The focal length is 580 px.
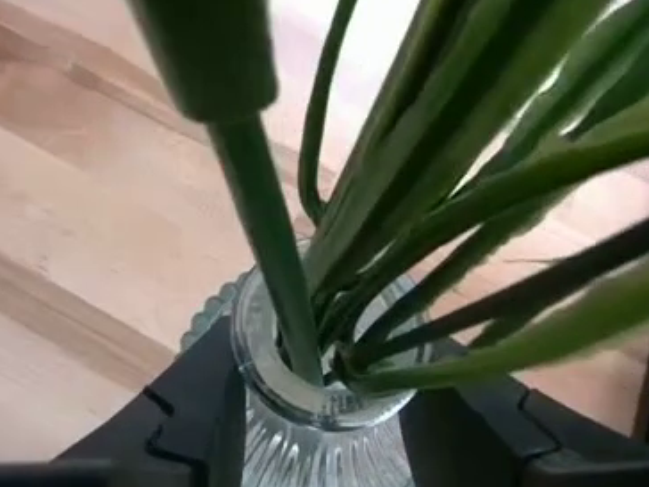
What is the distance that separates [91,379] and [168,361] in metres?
0.027

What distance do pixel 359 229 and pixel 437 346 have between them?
2.5cm

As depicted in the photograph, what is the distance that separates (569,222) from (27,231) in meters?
0.227

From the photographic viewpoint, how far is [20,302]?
20.1cm

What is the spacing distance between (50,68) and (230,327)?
20.4 centimetres

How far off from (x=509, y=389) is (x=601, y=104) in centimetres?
3.6

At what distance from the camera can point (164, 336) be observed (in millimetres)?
210

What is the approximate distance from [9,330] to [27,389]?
0.074ft

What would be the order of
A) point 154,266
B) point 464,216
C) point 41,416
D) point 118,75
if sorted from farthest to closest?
point 118,75
point 154,266
point 41,416
point 464,216

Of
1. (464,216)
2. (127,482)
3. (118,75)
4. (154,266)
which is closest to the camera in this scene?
(127,482)

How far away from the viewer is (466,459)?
0.074 meters

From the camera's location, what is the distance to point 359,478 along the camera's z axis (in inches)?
4.32

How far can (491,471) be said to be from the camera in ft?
0.224

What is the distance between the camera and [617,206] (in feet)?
0.891

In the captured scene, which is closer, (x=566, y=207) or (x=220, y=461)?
(x=220, y=461)

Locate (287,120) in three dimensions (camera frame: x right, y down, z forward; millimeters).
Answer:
(-17, -55, 258)

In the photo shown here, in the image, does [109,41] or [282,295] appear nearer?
[282,295]

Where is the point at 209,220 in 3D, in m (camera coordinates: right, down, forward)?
(-0.047, -0.010, 0.233)

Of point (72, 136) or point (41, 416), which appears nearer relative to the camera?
point (41, 416)

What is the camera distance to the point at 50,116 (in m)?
0.237

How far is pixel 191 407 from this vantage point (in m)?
0.070

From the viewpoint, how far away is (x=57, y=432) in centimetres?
18.7

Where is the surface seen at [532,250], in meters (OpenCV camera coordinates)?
(0.087, 0.003, 0.253)
